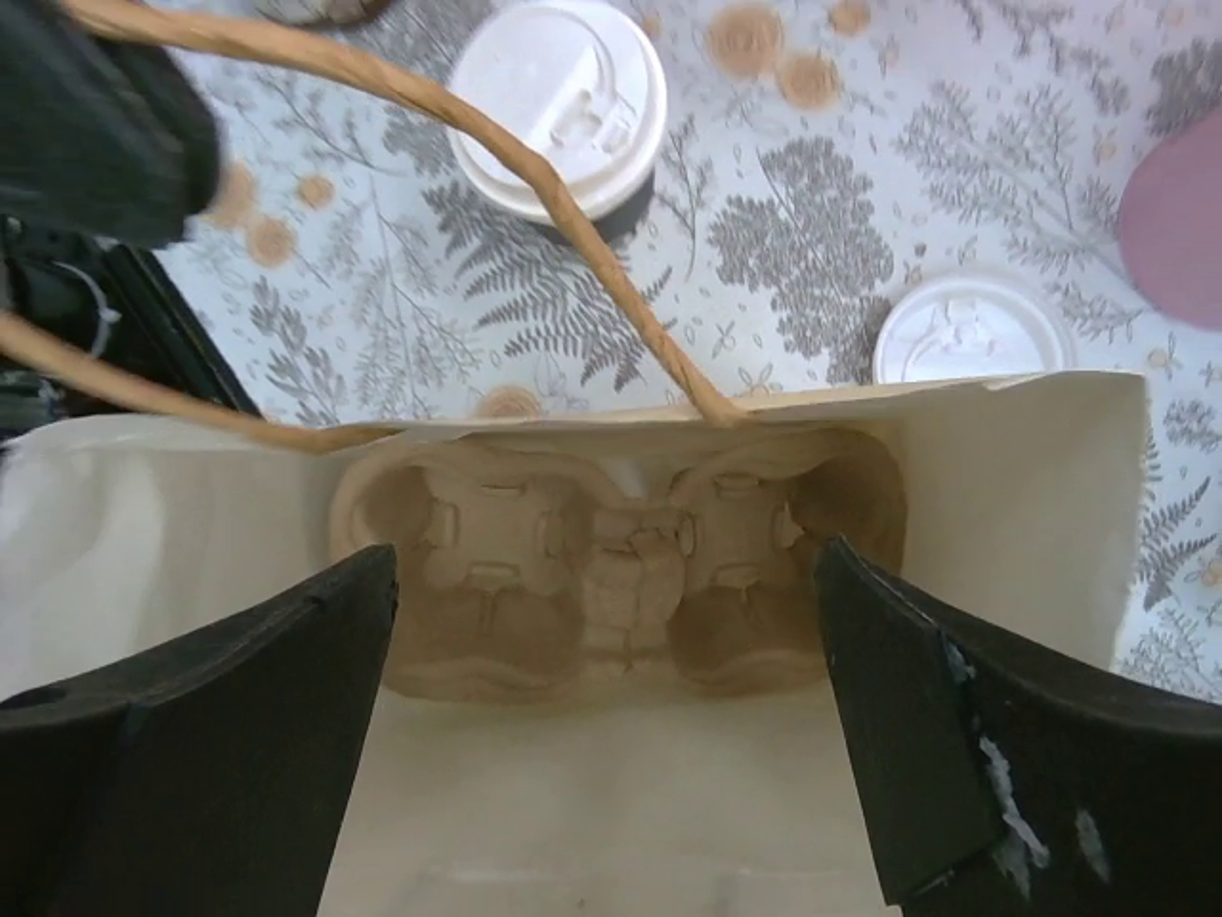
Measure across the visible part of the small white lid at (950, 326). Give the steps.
Actual span ≈ 8.3 cm
Opposite edges: (880, 332), (1057, 319)
Span in pixels = √((1057 - 880)² + (332 - 319)²) = 177 px
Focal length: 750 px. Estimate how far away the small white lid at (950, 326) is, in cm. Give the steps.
Depth = focal length · actual span / span in pixels = 750 · 8.3 / 177 = 35.2 cm
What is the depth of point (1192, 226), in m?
0.32
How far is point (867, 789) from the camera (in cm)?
12.0
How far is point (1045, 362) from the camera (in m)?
0.36
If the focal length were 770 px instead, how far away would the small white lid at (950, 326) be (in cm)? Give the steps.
Depth = focal length · actual span / span in pixels = 770 · 8.3 / 177 = 36.1 cm
